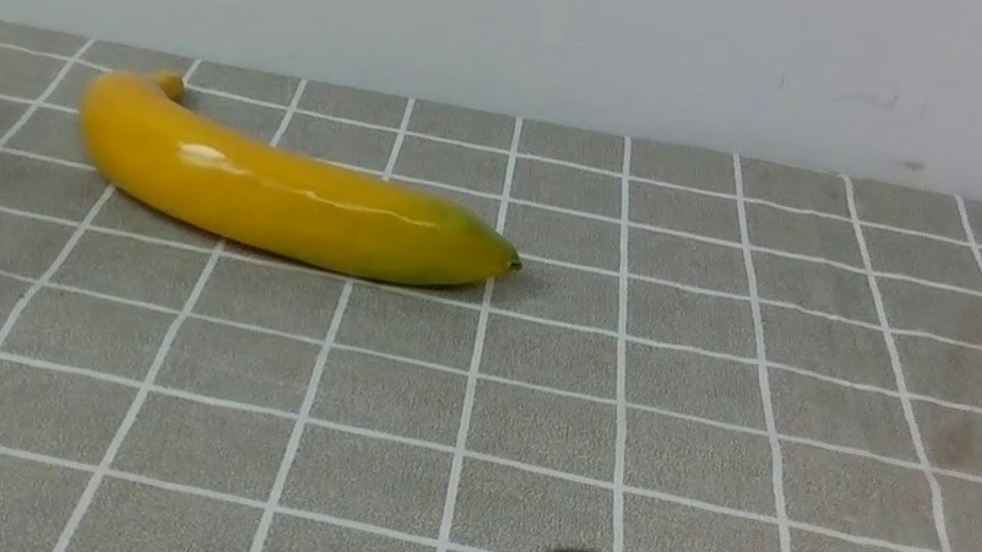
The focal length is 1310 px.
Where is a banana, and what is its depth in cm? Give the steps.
Pixel: (262, 196)
Edges: (82, 104), (471, 283)
Apparent size = √((471 - 82)² + (283 - 104)²) = 428 px
Actual size ≈ 16.7 cm
Distance from the camera = focal length · actual size / apparent size = 1310 · 16.7 / 428 = 51.1 cm
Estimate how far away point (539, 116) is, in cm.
61.0
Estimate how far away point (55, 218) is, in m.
0.49
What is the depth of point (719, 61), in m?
0.58
